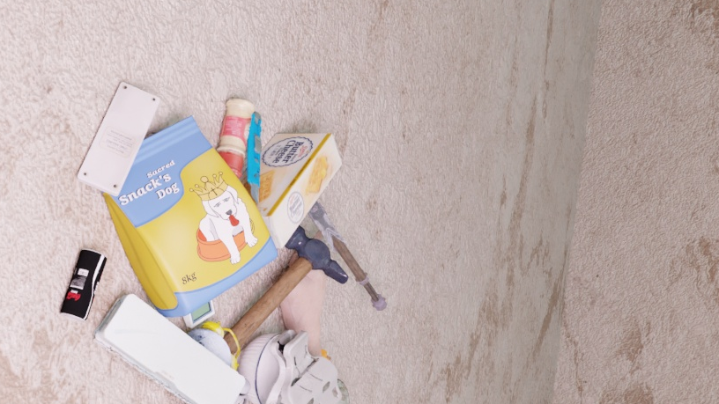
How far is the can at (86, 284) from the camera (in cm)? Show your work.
Edge pixels: (94, 250), (72, 315)
Physical span ≈ 7.9 cm
Span in pixels = √((94 − 72)² + (315 − 250)²) = 69 px
Focal length ≈ 810 px
Depth = focal length × physical span / span in pixels = 810 × 7.9 / 69 = 92.7 cm
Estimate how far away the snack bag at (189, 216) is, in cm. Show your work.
Edge pixels: (143, 141), (234, 286)
Physical span ≈ 21.0 cm
Span in pixels = √((234 − 143)² + (286 − 141)²) = 171 px
Depth = focal length × physical span / span in pixels = 810 × 21.0 / 171 = 99.5 cm
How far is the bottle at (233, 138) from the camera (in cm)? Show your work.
Edge pixels: (247, 100), (235, 174)
Physical span ≈ 10.5 cm
Span in pixels = √((247 − 235)² + (174 − 100)²) = 75 px
Depth = focal length × physical span / span in pixels = 810 × 10.5 / 75 = 113.4 cm
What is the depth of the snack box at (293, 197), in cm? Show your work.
Edge pixels: (332, 134), (267, 228)
Physical span ≈ 16.6 cm
Span in pixels = √((332 − 267)² + (228 − 134)²) = 114 px
Depth = focal length × physical span / span in pixels = 810 × 16.6 / 114 = 117.9 cm
